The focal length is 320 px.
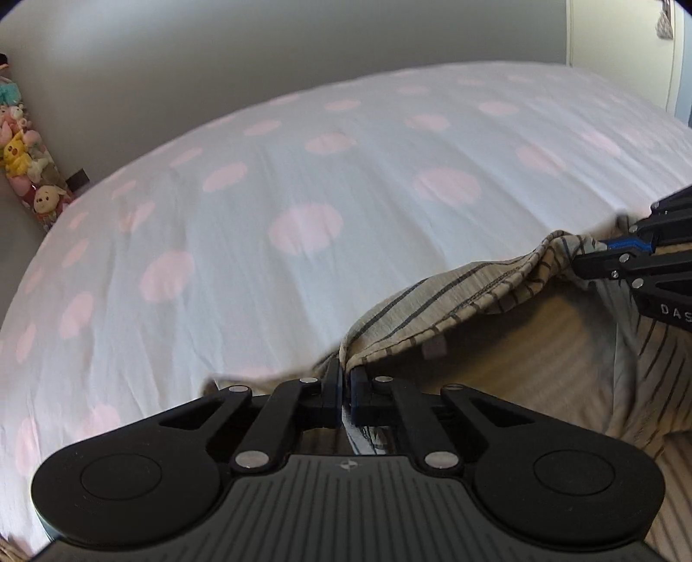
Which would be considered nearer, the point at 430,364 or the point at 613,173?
the point at 430,364

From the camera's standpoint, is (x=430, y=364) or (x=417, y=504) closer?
(x=417, y=504)

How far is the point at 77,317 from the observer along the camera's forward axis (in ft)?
0.90

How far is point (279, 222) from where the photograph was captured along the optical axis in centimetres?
29.6

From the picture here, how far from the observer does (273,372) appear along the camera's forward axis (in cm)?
19.6

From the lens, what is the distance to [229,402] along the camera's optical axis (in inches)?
3.32

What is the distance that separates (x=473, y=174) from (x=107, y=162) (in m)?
1.70

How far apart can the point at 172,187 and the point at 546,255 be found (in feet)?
1.56

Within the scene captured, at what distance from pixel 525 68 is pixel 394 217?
2.435ft

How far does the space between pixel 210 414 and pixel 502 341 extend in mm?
167

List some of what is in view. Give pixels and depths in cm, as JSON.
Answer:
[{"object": "bed", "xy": [268, 182], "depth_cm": 35.1}]

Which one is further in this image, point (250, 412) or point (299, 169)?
point (299, 169)

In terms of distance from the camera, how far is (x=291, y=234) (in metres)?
0.28

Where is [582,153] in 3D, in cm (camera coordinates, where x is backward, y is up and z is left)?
(-30.3, 17.1, -29.9)

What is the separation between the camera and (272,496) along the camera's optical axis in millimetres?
49

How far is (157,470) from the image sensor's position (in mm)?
50

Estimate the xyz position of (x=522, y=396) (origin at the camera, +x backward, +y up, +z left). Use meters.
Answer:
(-0.156, -0.062, -0.099)

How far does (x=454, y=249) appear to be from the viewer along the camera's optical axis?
23.6cm
